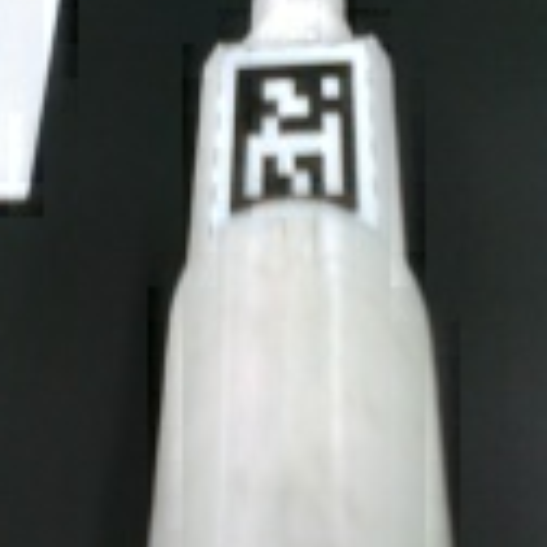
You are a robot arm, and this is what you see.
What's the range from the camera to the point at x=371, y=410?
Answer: 8.8 cm
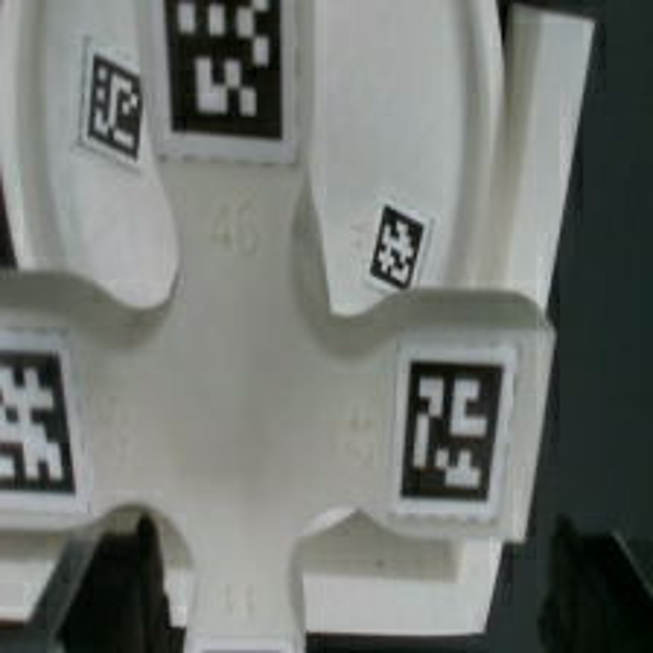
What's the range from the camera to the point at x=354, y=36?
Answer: 19.3 cm
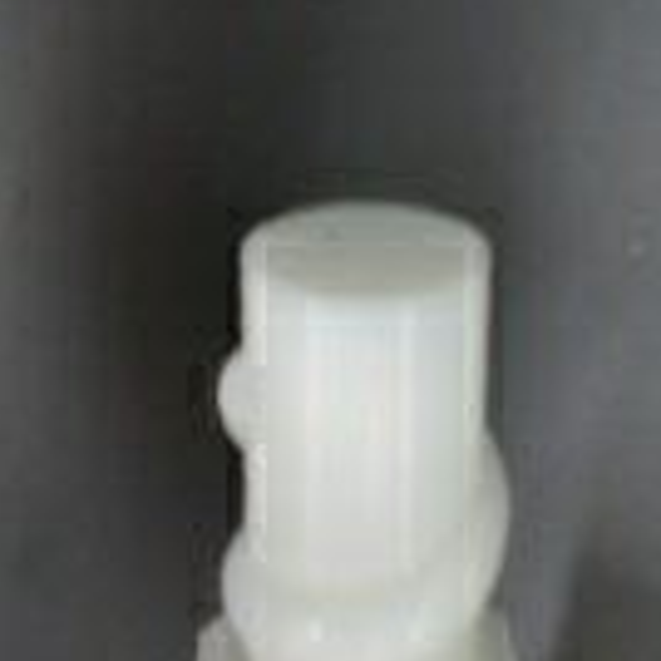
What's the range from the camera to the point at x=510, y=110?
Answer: 13.0 cm
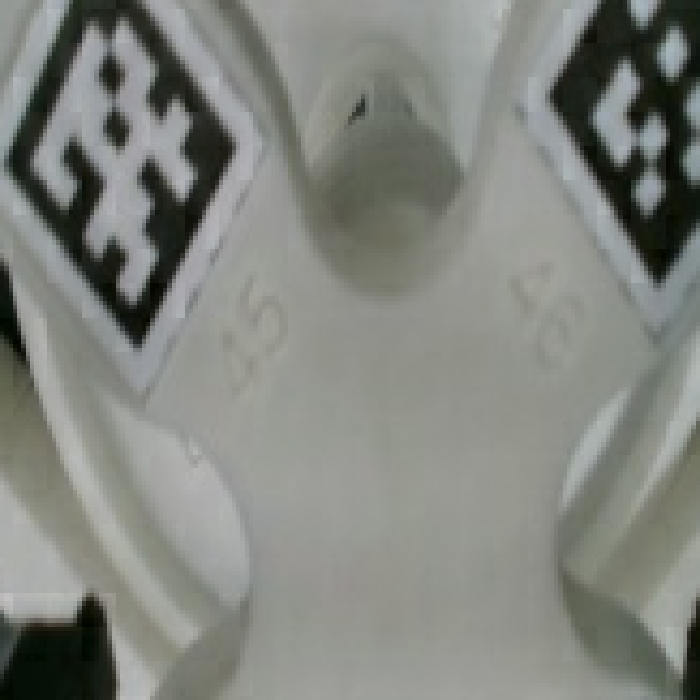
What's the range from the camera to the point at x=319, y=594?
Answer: 9.1 cm
